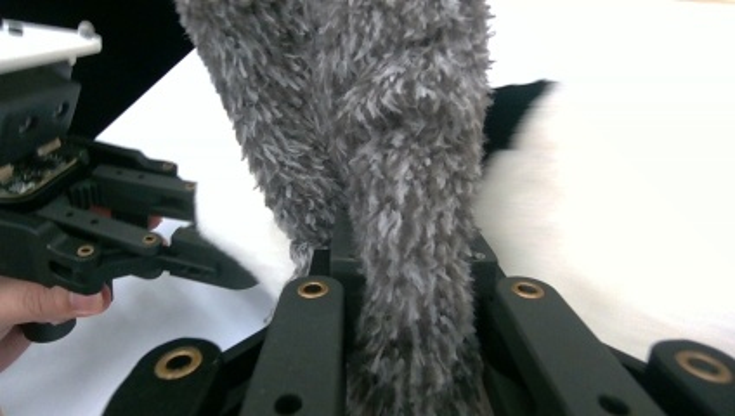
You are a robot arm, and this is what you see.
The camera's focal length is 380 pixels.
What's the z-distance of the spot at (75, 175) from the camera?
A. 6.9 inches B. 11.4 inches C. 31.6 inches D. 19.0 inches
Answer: A
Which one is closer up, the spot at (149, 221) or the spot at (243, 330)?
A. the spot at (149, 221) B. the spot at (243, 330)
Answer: A
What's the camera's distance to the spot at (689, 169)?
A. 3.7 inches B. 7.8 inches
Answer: B
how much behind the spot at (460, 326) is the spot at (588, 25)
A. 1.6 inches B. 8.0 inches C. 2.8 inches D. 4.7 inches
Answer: B
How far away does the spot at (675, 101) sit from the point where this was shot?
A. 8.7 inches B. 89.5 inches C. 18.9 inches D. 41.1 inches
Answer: A
